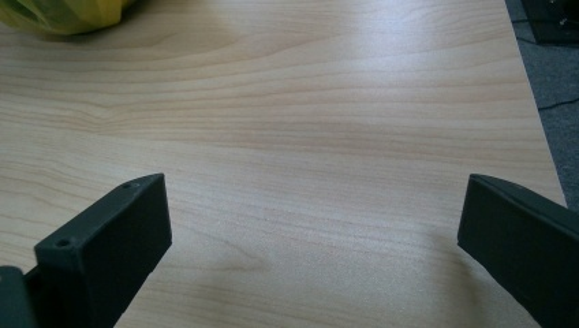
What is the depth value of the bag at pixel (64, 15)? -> In camera coordinates, the bag at pixel (64, 15) has a depth of 182 millimeters.
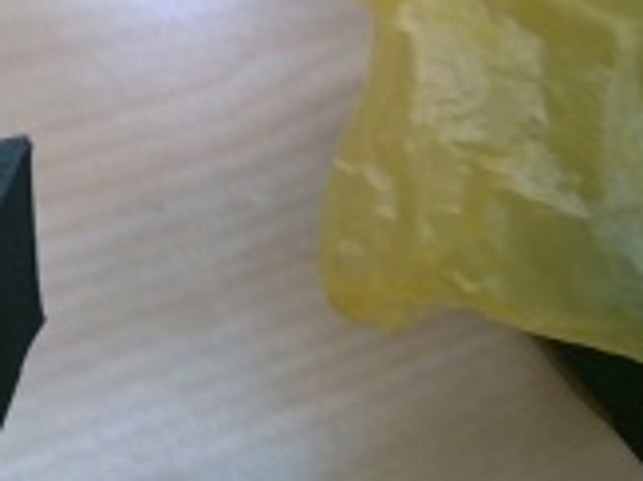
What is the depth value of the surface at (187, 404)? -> In camera coordinates, the surface at (187, 404) has a depth of 147 millimeters.
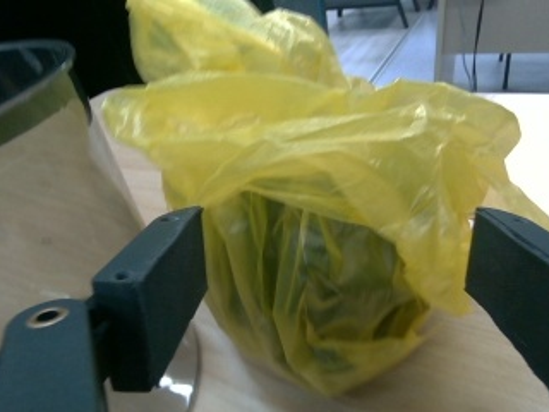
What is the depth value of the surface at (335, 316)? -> In camera coordinates, the surface at (335, 316) has a depth of 134 millimeters.
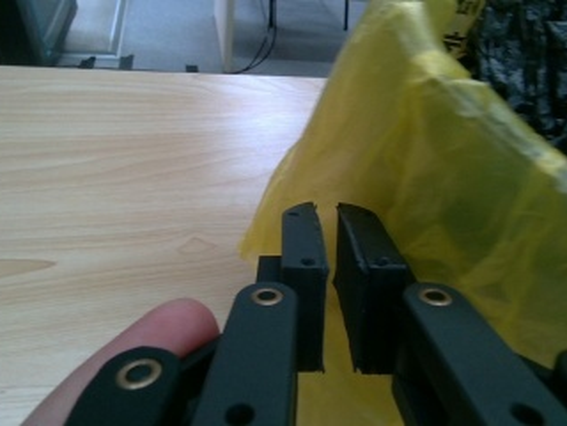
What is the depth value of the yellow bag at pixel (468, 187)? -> In camera coordinates, the yellow bag at pixel (468, 187) has a depth of 87 millimeters.
